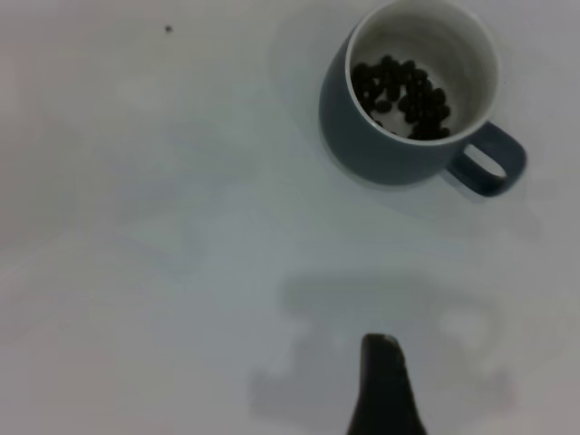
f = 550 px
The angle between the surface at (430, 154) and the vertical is 6 deg.
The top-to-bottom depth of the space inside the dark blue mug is 8 centimetres.
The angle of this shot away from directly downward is 8 deg.
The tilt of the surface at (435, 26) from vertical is 6 deg.
